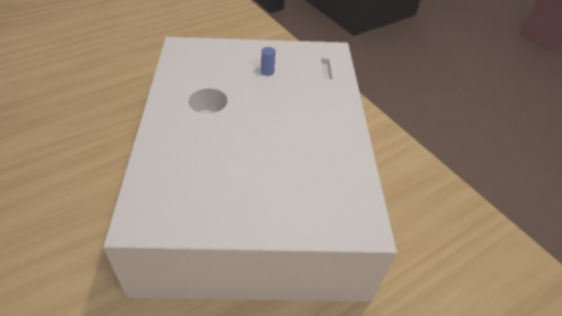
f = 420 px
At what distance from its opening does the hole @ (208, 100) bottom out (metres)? 0.02 m
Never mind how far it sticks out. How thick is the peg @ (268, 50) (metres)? 0.01 m
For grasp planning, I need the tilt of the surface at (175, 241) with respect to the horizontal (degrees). 0 degrees
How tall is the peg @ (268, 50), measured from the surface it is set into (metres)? 0.02 m
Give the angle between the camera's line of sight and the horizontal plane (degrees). 48 degrees
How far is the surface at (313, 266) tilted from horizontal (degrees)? 90 degrees
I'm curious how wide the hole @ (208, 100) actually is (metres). 0.03 m
